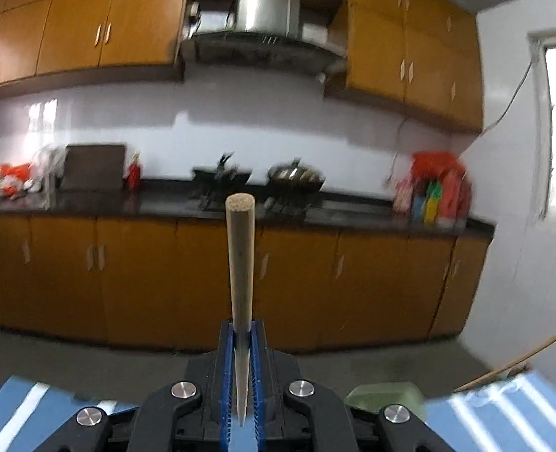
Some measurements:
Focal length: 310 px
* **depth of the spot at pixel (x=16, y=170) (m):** 1.40
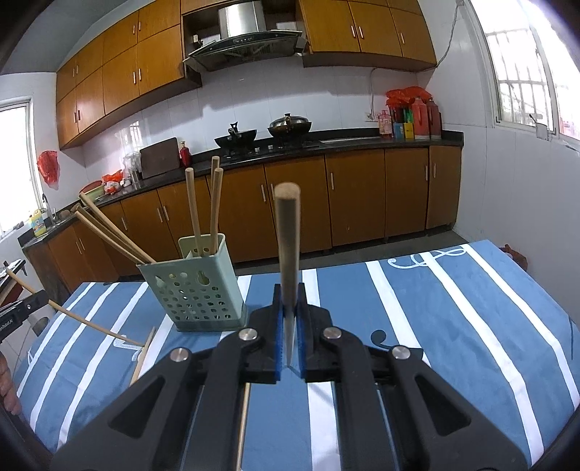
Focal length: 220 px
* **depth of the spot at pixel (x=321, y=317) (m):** 0.09
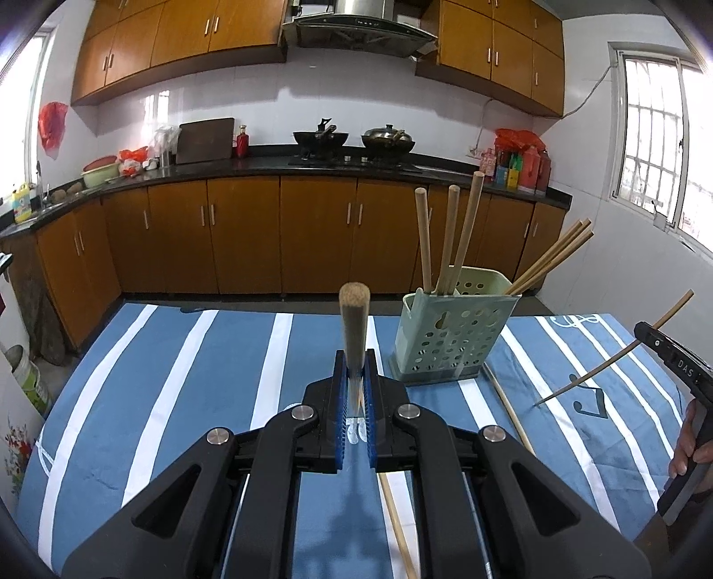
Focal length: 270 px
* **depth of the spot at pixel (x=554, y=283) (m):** 1.69
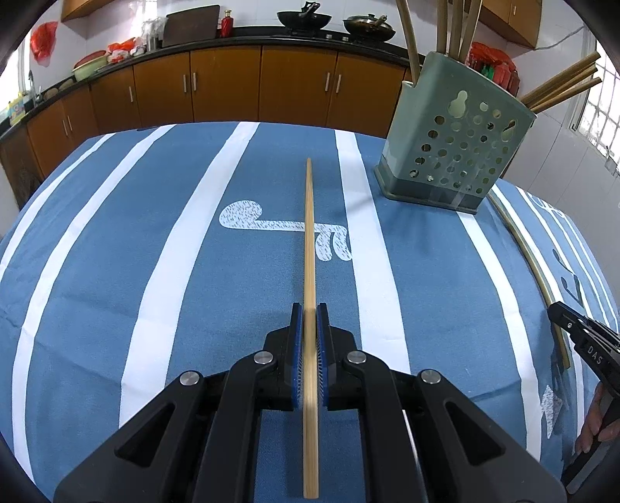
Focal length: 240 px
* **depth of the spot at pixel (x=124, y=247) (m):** 0.14
